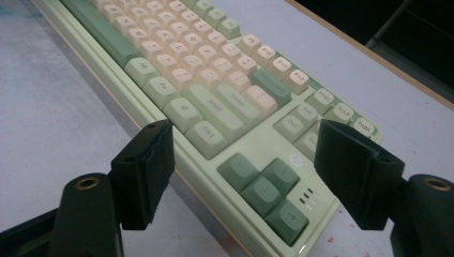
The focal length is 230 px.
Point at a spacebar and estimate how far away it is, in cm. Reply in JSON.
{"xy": [120, 49], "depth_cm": 17.0}
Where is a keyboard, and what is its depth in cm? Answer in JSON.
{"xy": [187, 71], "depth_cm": 18.1}
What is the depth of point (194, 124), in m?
0.15
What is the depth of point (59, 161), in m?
0.14
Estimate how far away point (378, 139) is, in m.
0.19
